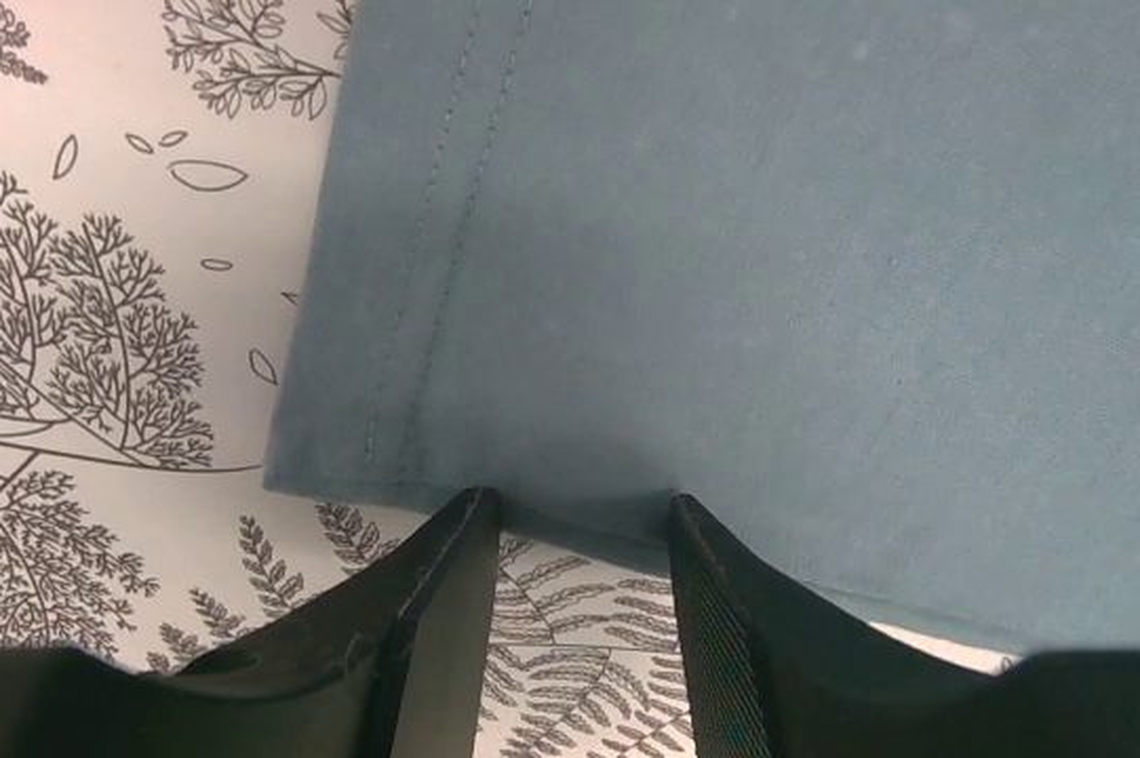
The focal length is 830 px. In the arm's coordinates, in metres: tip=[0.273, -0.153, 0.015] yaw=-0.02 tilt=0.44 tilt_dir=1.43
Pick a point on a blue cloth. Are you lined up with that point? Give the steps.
Blue cloth: pixel (846, 220)
Where the gripper would land: (575, 505)
Gap right in the picture ≈ 0.043 m
Gap up in the picture ≈ 0.052 m
Picture right, in the arm's axes = (cos(yaw), sin(yaw)) = (cos(-0.02), sin(-0.02)) = (1.000, -0.020)
Picture up, in the arm's axes = (-sin(yaw), cos(yaw)) = (0.020, 1.000)
Move = gap right × picture right + gap up × picture up = 0.043 × (1.000, -0.020) + 0.052 × (0.020, 1.000) = (0.044, 0.051) m
Target = tip + move = (0.273, -0.153) + (0.044, 0.051) = (0.317, -0.102) m
Distance to move = √(0.044² + 0.051²) = 0.067 m
Lined up (within 0.02 m)? 0.067 ≥ 0.02, so no
